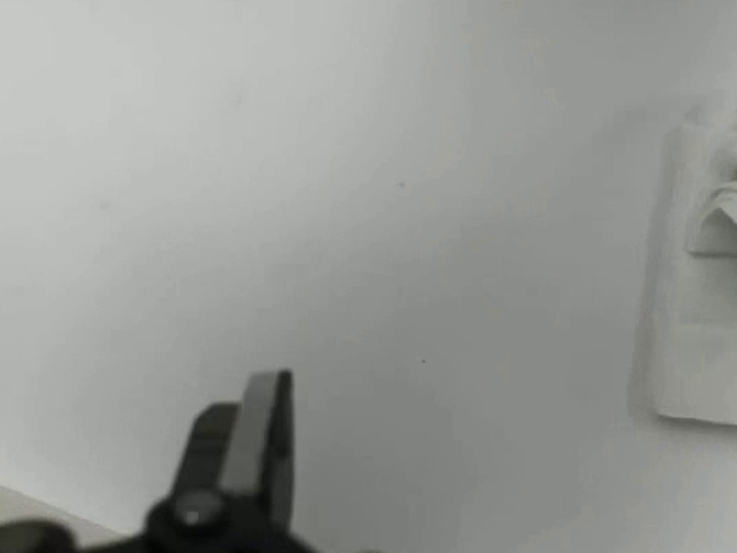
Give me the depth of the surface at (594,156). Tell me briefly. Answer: Somewhere near 52.0 cm.
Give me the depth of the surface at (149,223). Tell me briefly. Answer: Somewhere near 53.8 cm.
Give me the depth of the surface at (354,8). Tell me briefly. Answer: Somewhere near 51.5 cm.
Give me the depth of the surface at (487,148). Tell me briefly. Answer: Somewhere near 52.3 cm.
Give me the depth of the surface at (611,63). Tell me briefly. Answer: Somewhere near 51.3 cm.
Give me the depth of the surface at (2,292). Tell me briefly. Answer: Somewhere near 54.8 cm.
